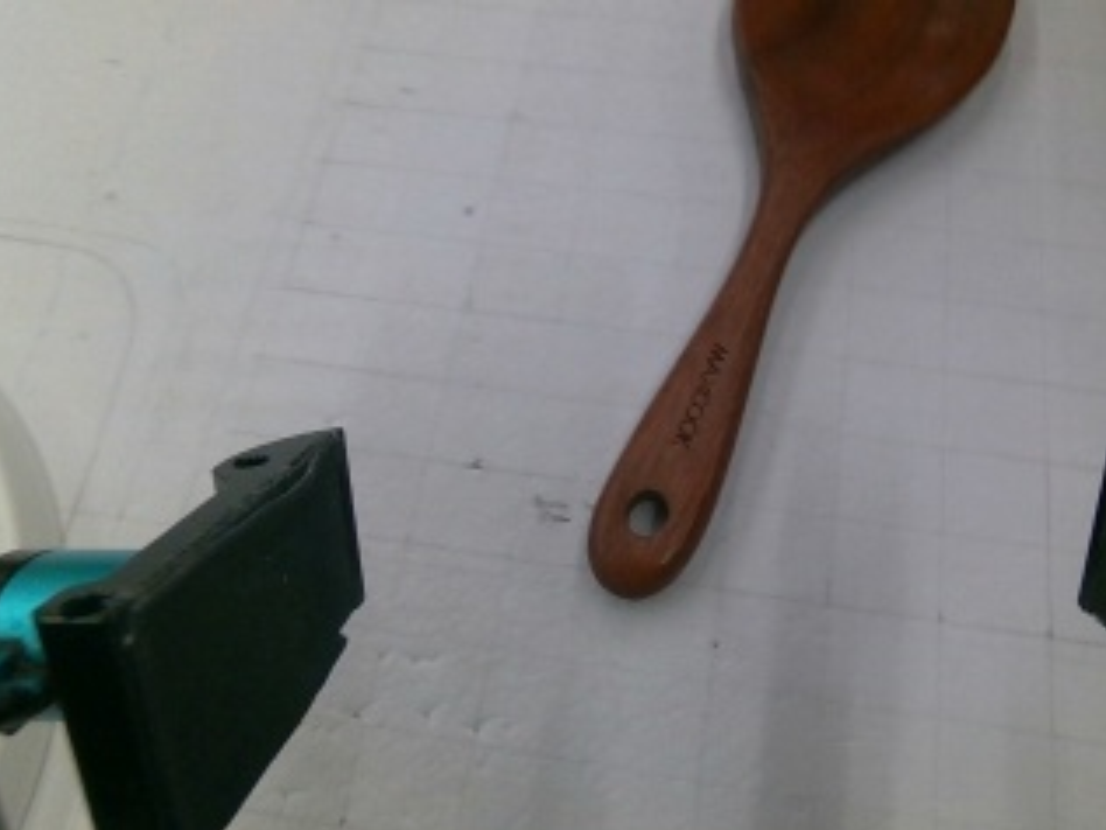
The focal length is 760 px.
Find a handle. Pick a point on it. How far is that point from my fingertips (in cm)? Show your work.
Where the fingertips would meet: pixel (709, 470), depth: about 11.4 cm
Handle: pixel (656, 499), depth: about 16.4 cm
Forward = object depth - fingertip depth = 16.4 - 11.4 = 5.0 cm
Right of the fingertips: about -0.7 cm
Down from the fingertips: about 0.9 cm
Distance = sqrt(forward^2 + right^2 + down^2) = sqrt(5.0^2 + (-0.7)^2 + 0.9^2) = 5.1 cm
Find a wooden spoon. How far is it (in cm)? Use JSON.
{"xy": [859, 64], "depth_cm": 19.4}
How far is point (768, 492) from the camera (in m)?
0.17
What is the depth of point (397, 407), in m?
0.18
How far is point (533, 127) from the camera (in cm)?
20.9
